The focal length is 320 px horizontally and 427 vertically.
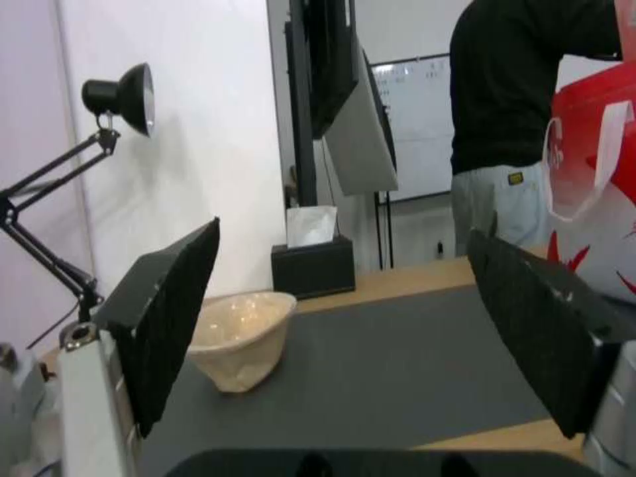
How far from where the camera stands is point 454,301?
2.060 ft

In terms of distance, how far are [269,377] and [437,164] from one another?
113.90 inches

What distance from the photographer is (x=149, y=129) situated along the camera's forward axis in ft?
2.43

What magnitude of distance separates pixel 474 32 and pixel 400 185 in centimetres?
180.7

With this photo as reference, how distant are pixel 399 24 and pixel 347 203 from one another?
1368mm

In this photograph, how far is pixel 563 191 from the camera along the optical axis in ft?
1.81

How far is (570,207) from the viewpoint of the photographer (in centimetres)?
54.5

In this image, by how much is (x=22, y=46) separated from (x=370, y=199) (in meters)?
2.72

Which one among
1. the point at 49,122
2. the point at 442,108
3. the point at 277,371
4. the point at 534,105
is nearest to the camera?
the point at 277,371

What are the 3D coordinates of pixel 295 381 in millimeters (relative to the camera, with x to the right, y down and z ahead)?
(-29, 144, 445)

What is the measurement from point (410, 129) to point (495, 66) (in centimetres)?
182.1

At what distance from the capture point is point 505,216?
121.5 cm

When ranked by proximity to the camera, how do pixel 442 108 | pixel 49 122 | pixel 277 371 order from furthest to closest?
pixel 442 108 → pixel 49 122 → pixel 277 371

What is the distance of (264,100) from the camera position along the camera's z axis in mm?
897

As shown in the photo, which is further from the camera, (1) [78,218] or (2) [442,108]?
(2) [442,108]

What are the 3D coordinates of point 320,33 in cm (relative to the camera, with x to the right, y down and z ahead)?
(1.5, -48.6, 99.9)

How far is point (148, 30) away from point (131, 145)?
0.24 metres

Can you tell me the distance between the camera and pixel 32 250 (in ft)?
2.29

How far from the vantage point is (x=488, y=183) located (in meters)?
1.23

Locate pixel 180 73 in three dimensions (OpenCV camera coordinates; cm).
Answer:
(-37.0, -34.6, 87.9)

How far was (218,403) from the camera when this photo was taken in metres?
0.42

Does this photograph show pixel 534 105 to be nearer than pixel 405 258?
Yes

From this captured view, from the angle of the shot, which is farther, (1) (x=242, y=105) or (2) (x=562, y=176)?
(1) (x=242, y=105)
